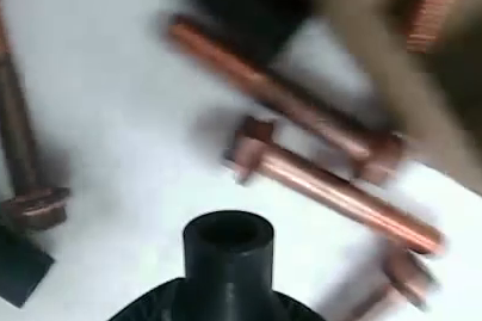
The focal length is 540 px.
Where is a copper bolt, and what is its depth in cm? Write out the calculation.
Pixel: (376, 153)
Opposite edges: (171, 38), (396, 166)
Span in the image = √((396 - 171)² + (166 - 38)²) = 259 px
Physical span ≈ 7.2 cm
Depth = focal length · physical span / span in the image = 540 · 7.2 / 259 = 15.0 cm
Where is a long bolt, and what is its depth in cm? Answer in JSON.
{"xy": [254, 153], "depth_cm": 14.9}
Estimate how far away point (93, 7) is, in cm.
14.8
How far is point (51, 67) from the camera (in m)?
0.152
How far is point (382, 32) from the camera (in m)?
0.116
